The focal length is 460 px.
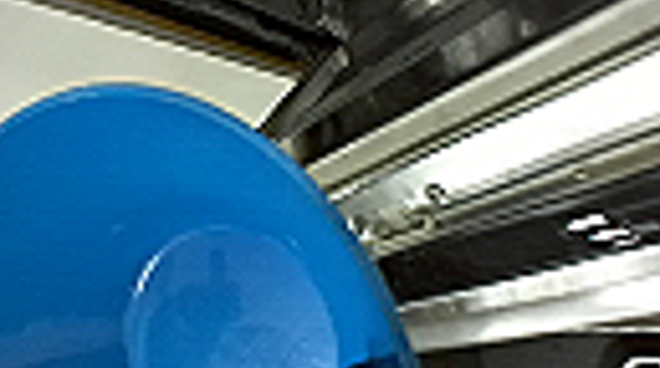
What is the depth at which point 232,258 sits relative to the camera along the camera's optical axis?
18.4cm

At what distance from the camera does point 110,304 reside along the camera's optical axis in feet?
0.64

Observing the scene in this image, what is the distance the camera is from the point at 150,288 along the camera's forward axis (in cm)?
19.8

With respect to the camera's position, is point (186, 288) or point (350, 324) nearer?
point (350, 324)

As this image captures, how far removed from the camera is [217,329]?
0.18 meters

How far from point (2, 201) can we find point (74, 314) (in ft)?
0.19

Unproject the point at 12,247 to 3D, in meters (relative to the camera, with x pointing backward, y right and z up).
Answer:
(-0.168, -0.118, -0.024)

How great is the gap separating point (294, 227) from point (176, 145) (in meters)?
0.05

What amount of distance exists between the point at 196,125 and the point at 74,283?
10.4cm

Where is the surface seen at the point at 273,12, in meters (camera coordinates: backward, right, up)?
(-0.759, -0.094, 0.284)

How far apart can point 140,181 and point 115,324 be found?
0.07 m

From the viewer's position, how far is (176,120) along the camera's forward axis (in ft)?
0.43

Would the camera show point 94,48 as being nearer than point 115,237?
No

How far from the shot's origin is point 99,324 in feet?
0.64

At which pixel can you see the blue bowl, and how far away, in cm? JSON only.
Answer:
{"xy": [145, 278], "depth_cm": 19.9}

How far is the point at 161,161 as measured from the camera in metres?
0.15

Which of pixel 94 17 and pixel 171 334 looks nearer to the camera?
pixel 171 334

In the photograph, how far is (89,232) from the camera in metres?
0.18
